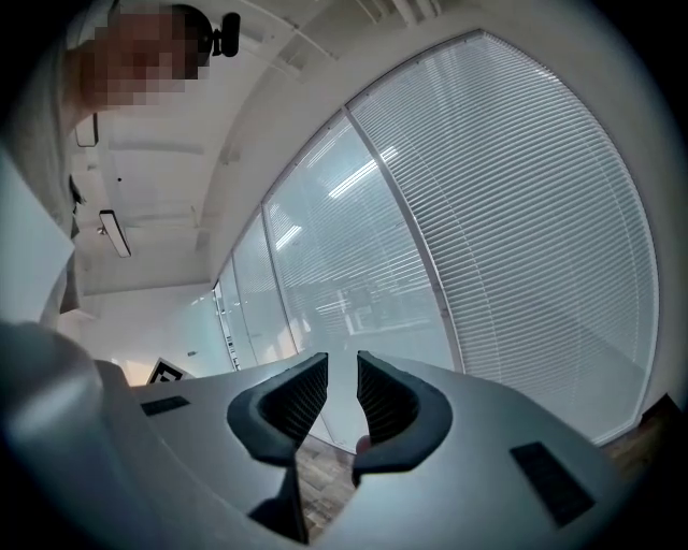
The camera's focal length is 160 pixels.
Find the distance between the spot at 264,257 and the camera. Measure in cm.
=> 143.5 cm.
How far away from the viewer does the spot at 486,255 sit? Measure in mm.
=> 493 mm.
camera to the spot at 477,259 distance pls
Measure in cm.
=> 51.5 cm.
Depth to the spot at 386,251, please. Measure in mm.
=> 742 mm.
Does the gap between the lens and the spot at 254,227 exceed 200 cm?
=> No.
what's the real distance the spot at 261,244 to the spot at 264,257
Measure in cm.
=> 14.2 cm.
